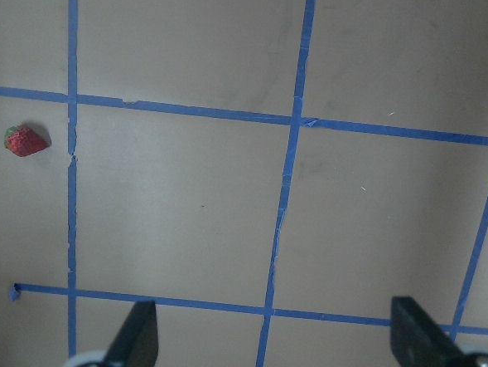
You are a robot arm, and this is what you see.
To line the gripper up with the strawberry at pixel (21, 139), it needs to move 24.4 centimetres to the left.
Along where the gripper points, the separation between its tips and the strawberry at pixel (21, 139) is 24.3 centimetres.
